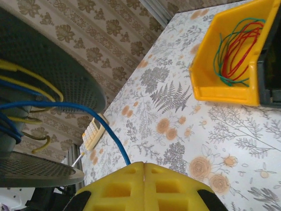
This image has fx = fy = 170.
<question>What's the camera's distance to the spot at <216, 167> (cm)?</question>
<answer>28.2</answer>
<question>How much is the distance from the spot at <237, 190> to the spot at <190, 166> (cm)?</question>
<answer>8.7</answer>
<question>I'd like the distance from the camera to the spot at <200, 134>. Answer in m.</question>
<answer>0.335</answer>
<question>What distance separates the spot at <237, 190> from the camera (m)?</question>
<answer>0.244</answer>
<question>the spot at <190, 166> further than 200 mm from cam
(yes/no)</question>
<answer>Yes</answer>
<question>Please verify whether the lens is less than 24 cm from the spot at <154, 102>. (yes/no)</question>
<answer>No</answer>
